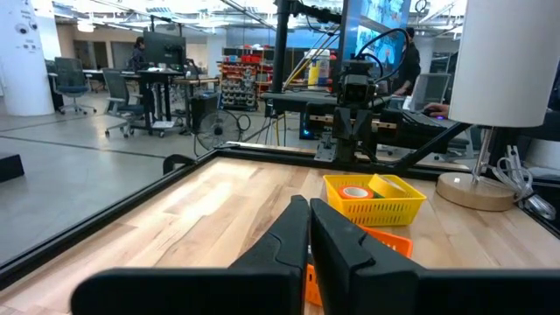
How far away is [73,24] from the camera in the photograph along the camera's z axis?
13.855 feet

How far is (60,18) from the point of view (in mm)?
4190

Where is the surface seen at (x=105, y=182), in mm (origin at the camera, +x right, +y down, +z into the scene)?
(-1505, 188, 2387)

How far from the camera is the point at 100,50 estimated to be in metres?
4.338

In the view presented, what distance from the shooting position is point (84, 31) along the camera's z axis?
4255 millimetres

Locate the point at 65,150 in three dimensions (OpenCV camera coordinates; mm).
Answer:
(-2410, -113, 3107)

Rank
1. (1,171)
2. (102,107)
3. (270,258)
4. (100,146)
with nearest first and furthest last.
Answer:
(270,258)
(1,171)
(100,146)
(102,107)

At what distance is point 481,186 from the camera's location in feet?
1.683

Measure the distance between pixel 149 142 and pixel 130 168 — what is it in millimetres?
773

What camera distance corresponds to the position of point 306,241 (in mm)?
73

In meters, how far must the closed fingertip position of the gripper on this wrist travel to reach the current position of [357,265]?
0.051

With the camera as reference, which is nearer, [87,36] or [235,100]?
[235,100]

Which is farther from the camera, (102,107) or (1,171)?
(102,107)

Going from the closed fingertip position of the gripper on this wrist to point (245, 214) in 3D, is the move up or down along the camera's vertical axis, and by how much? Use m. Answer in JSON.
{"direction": "down", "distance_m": 0.065}

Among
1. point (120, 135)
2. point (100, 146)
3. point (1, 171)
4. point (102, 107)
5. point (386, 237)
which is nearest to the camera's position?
point (386, 237)

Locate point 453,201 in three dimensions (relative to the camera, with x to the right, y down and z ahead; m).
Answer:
(0.306, 0.074, 0.503)

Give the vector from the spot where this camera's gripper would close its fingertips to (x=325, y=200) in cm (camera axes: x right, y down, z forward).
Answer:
(6.3, 4.9, 36.8)

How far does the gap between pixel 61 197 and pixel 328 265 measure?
2.702m

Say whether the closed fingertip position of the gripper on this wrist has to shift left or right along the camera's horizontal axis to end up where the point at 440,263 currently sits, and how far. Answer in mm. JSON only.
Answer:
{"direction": "right", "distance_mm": 180}

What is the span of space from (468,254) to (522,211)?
19.7cm

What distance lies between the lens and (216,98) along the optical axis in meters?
3.672

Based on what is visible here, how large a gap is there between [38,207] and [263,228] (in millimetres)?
2367

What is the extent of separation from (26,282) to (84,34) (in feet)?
17.125

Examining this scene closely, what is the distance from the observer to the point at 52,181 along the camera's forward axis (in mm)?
2390

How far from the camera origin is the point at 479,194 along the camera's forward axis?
0.484 m

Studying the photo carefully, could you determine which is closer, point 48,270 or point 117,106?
point 48,270

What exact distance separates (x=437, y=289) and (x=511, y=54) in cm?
61.2
